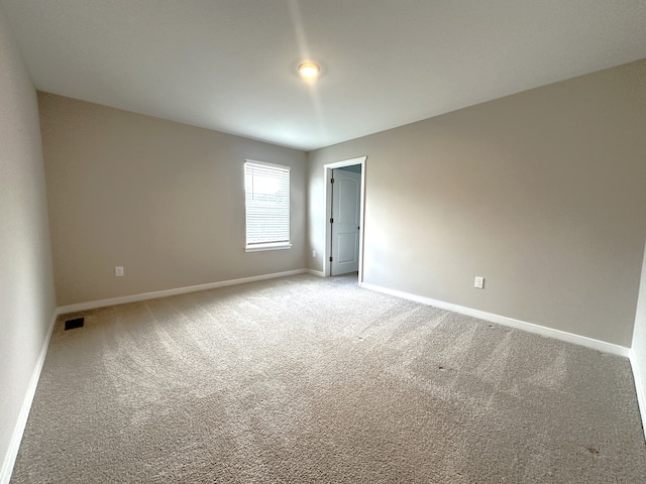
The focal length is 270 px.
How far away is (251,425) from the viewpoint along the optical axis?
1.46 m

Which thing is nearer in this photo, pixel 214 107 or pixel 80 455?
pixel 80 455

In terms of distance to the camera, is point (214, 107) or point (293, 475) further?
point (214, 107)

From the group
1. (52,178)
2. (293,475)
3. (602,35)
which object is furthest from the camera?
(52,178)

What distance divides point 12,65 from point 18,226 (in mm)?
1096

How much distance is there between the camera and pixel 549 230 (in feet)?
8.35

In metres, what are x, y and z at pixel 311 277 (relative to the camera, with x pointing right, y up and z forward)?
(-0.22, -0.67, 4.94)

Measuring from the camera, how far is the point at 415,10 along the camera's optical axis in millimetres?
1628

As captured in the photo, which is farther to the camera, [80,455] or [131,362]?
[131,362]

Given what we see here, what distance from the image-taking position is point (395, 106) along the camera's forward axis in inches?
118

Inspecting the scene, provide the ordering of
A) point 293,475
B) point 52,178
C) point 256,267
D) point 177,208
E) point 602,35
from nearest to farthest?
1. point 293,475
2. point 602,35
3. point 52,178
4. point 177,208
5. point 256,267

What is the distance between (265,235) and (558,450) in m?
4.17

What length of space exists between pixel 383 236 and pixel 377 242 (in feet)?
0.48

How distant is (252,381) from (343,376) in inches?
25.1

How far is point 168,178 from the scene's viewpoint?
358 centimetres

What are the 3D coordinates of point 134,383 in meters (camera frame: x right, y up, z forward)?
(-1.28, -0.96, 1.80)

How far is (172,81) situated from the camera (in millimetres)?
2484

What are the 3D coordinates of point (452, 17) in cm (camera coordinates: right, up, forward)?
(82, 142, 168)

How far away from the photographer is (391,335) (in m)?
2.59

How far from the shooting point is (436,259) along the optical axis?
11.1ft

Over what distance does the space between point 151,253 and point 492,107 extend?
4.42 m

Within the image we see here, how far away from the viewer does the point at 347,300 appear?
3.62m

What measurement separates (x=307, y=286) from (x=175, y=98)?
3007mm
